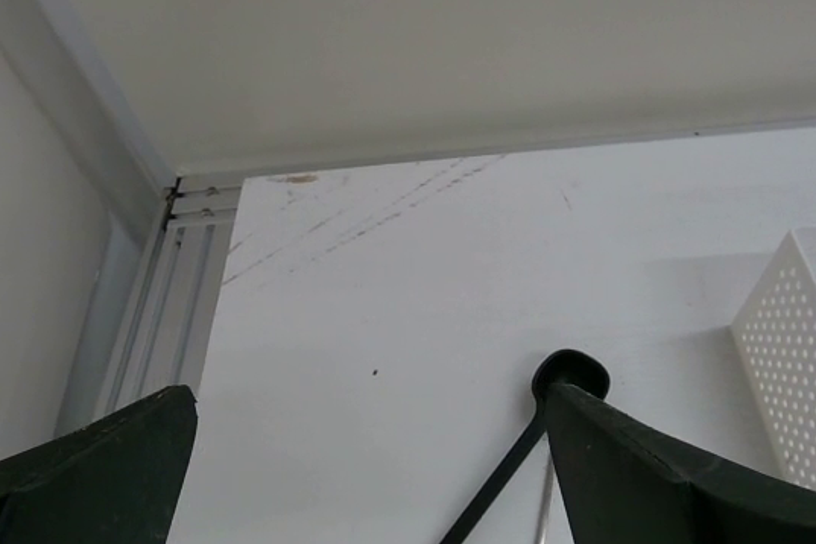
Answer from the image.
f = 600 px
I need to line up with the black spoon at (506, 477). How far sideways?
right by 7.8 cm
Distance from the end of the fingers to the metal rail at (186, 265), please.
~43.7 cm
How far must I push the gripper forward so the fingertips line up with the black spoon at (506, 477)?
~7.9 cm
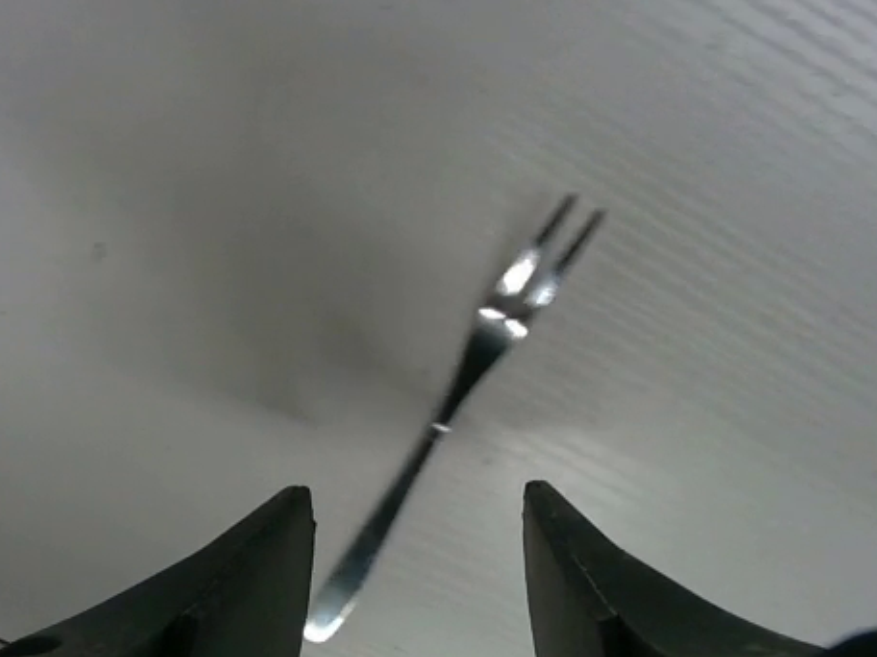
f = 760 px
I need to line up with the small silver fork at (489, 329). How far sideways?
right by 1.5 cm
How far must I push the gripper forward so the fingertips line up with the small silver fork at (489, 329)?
~3.1 cm
